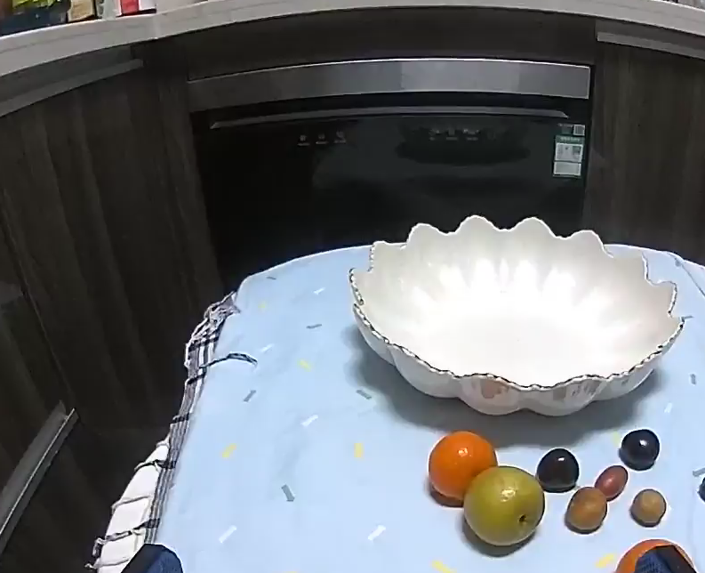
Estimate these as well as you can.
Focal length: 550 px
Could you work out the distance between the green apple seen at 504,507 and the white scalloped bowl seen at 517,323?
About 9.8 in
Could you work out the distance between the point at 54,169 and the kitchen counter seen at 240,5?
About 13.0 in
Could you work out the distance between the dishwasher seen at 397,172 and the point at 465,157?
About 4.0 in
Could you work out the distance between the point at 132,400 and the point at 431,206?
About 20.1 in
